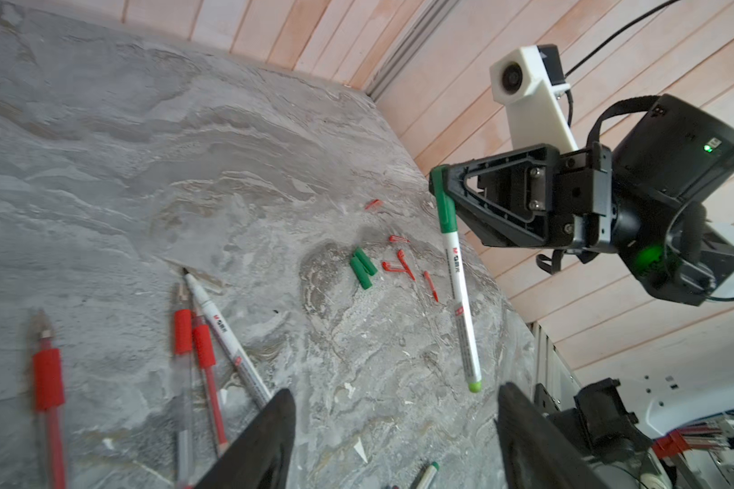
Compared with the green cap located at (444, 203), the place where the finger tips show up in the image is lower.
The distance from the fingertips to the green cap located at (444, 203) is 0.110 m.
